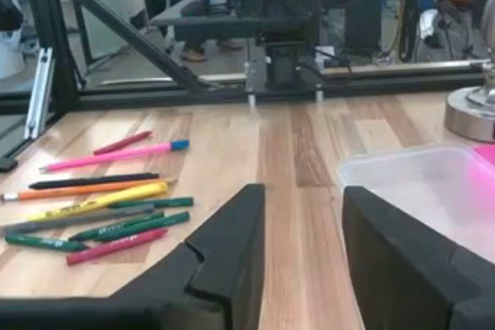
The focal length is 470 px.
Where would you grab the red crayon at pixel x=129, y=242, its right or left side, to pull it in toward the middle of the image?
right
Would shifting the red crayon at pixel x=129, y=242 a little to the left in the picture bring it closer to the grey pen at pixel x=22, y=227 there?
yes
